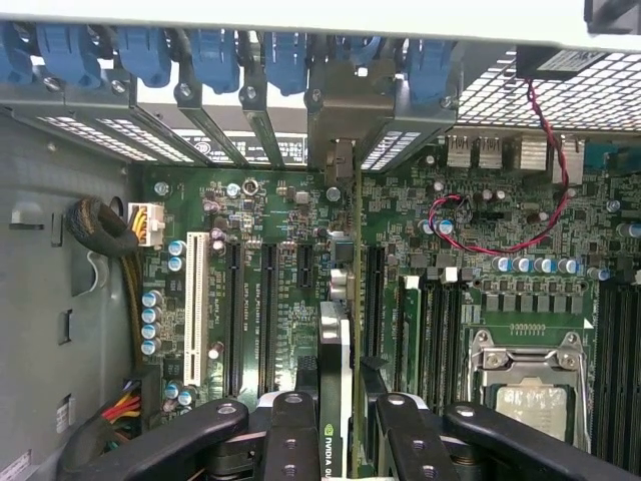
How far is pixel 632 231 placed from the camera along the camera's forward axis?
0.237 metres

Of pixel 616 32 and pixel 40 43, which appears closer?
pixel 616 32

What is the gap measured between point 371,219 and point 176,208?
0.114 m

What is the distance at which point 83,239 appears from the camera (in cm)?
16.8

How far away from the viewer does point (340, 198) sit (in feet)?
0.766

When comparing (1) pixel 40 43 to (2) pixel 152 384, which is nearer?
(1) pixel 40 43

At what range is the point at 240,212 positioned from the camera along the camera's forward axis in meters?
0.231

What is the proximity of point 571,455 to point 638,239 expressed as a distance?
21.7cm

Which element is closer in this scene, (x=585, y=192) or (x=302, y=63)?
(x=302, y=63)

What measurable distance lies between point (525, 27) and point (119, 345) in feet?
0.753

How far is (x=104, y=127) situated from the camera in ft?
0.475

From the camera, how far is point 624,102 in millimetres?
156

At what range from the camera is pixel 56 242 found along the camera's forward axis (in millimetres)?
163

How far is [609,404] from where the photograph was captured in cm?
23.8

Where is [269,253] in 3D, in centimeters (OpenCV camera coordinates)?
(-2.9, 0.5, 23.2)

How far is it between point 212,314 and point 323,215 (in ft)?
0.283

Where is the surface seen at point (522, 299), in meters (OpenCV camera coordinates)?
(0.121, 0.032, 0.234)

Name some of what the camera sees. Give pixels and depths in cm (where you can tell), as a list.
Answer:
- gpu [337, 341]
- motherboard [301, 215]: 23.3 cm
- processor socket [530, 387]: 23.3 cm
